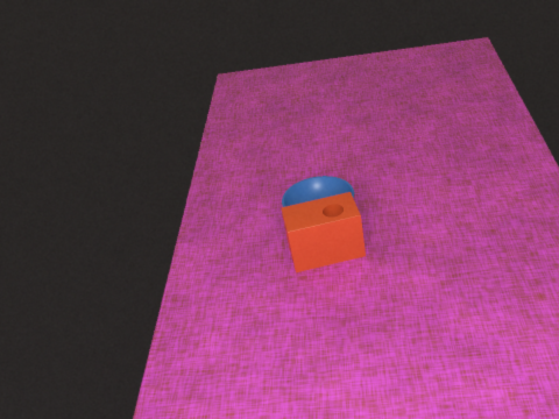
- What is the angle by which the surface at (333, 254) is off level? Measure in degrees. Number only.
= 90
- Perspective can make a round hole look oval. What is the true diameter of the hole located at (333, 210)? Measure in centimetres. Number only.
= 2.7
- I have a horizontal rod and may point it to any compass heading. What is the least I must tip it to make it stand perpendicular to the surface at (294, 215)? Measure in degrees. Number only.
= 90
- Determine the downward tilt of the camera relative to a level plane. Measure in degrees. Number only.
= 36
